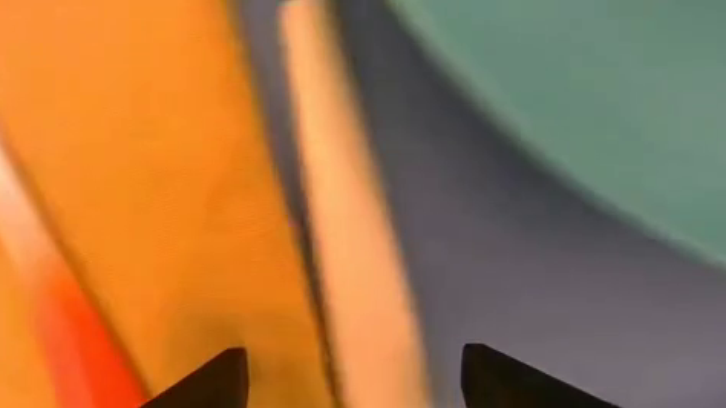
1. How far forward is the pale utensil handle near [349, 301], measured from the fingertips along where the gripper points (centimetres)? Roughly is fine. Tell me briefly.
Still 1 centimeter.
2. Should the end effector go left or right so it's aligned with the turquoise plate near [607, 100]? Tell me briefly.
Right, I think.
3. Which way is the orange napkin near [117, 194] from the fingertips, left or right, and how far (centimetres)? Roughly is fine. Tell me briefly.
About 5 centimeters left, I think.
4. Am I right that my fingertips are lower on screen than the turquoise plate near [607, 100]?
Yes.
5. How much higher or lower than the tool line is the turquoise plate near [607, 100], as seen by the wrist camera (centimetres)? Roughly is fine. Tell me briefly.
Jog 5 centimeters up.
